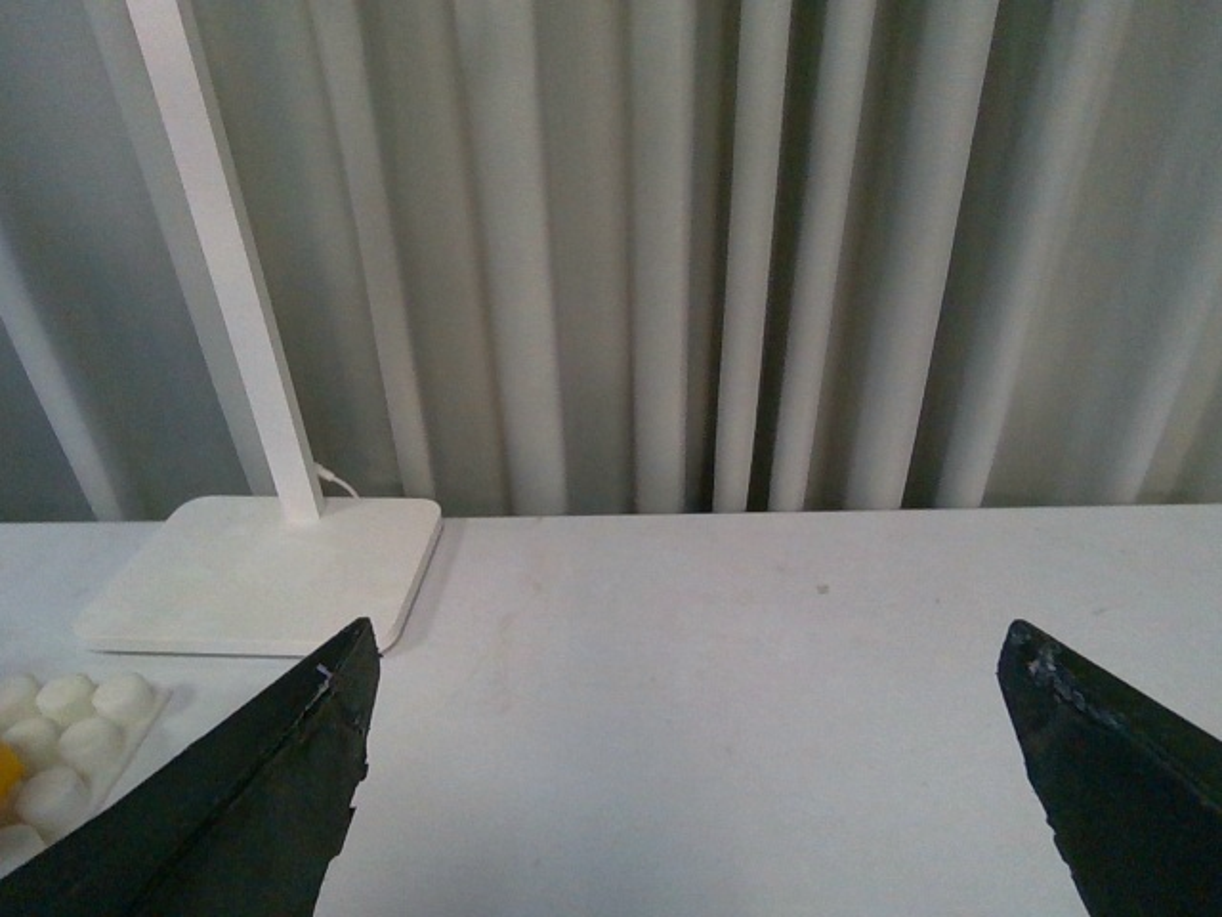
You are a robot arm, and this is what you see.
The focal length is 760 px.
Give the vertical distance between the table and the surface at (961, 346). Approximately 13 centimeters
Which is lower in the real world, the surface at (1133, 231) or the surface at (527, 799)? The surface at (527, 799)
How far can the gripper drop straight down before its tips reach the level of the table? Approximately 26 centimeters
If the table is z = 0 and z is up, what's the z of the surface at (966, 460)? Approximately 4 centimeters
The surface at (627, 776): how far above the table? Approximately 0 centimeters
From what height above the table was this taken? Approximately 33 centimeters
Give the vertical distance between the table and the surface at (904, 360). Approximately 13 centimeters
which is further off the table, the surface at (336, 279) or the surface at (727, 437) The surface at (336, 279)
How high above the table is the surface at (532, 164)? Approximately 26 centimeters
